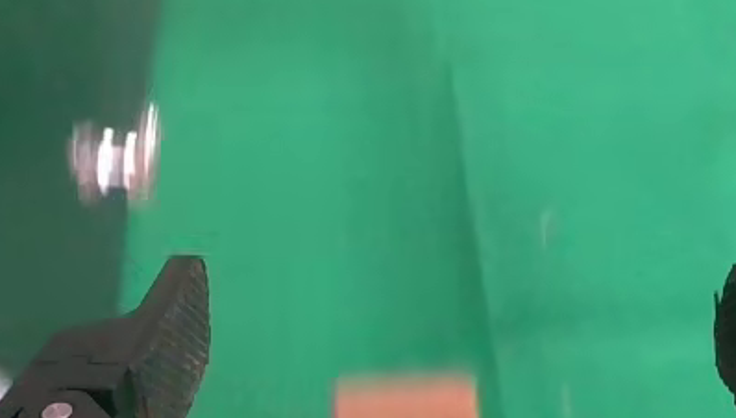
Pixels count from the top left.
Prompt: From the camera, how far is point 261,178?
(A) 42.1 in (B) 25.4 in
Response: (B) 25.4 in

Prompt: Depth estimate for point 49,150, please.
(A) 26.7 in (B) 13.9 in
Response: (A) 26.7 in

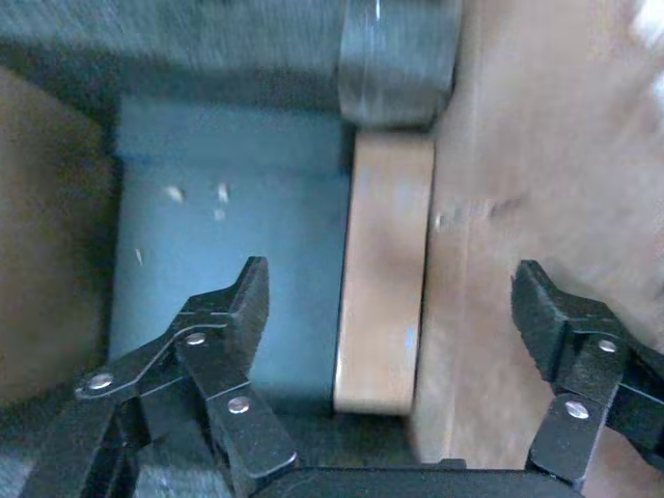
Prompt: From the camera, how far is the cardboard box at 381,271?
(A) 11.8 in (B) 6.0 in
Response: (A) 11.8 in

Prompt: Depth estimate for point 186,292, please.
(A) 21.1 in (B) 13.5 in
Response: (B) 13.5 in

